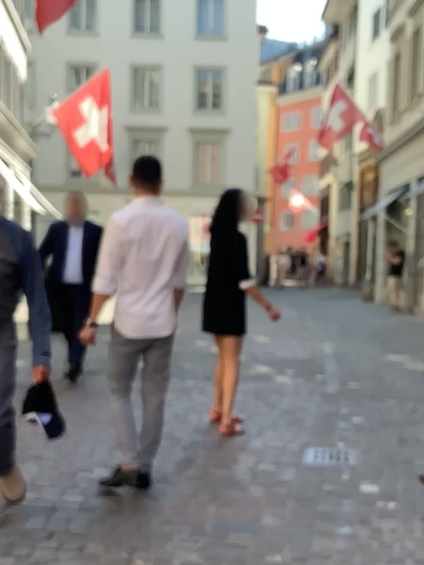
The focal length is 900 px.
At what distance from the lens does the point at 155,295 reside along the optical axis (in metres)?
4.73

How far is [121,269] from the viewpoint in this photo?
477cm

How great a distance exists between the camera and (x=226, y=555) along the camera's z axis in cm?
380

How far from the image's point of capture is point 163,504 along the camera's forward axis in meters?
4.53

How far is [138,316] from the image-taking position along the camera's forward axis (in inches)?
187

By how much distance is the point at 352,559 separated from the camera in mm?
3753

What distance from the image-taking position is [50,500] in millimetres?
4492

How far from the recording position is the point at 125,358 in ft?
15.7

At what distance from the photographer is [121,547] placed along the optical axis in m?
3.87
